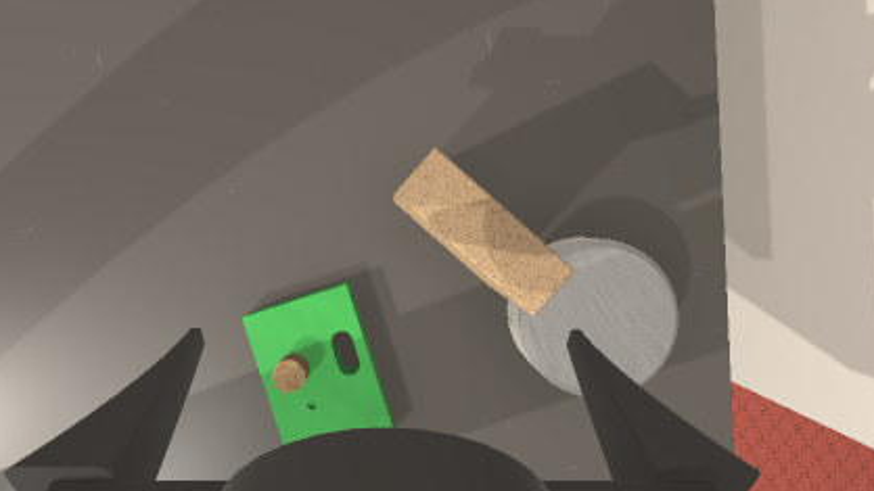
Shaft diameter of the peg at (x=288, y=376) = 2 cm
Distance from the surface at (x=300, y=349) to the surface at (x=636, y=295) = 18 cm
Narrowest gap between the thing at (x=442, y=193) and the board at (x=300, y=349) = 5 cm
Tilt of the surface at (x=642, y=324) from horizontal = 0°
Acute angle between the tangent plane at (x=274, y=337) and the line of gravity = 90°
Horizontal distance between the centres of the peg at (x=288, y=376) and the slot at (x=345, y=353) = 3 cm
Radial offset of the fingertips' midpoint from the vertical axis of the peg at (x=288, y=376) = 7 cm
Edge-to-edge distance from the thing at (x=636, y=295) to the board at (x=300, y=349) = 8 cm
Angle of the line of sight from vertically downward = 6°
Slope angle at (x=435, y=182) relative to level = 0°
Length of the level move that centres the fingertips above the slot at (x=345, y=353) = 5 cm
